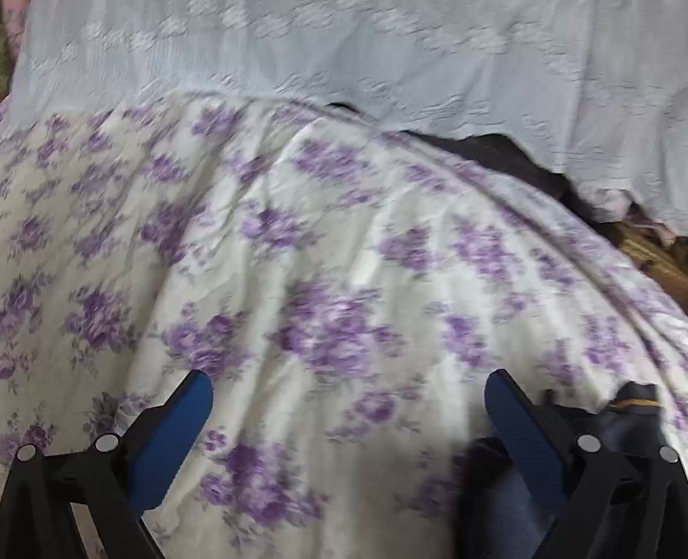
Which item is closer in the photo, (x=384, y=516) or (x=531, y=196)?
(x=384, y=516)

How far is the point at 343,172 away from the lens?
269 millimetres

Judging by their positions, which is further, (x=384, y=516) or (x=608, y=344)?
(x=608, y=344)

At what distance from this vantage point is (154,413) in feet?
0.263

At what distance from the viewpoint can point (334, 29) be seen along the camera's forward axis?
333mm

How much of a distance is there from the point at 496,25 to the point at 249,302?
1.380 feet

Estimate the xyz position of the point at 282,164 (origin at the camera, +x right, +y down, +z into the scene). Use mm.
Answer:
(-53, -97, 265)

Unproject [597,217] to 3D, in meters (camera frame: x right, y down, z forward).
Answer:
(0.404, -0.100, 0.406)

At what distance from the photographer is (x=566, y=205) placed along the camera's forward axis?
1.375ft

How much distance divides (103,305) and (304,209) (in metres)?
0.160

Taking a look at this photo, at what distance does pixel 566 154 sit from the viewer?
0.377 m

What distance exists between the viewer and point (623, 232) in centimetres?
38.2

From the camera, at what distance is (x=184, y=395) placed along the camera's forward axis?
93 mm

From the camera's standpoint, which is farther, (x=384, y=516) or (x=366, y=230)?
(x=366, y=230)

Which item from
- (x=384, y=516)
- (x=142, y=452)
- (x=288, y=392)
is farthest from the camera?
(x=288, y=392)

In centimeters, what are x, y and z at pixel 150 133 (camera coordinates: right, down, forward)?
(-21.6, -16.2, 29.5)

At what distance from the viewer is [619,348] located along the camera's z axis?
0.226 meters

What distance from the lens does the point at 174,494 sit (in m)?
0.116

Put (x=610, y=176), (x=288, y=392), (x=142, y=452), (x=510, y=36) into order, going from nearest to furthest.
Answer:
(x=142, y=452) < (x=288, y=392) < (x=510, y=36) < (x=610, y=176)

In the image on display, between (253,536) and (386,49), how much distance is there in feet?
1.583

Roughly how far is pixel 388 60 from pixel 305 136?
0.187 metres

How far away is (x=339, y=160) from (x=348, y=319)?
0.152 m

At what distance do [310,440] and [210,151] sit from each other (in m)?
0.256
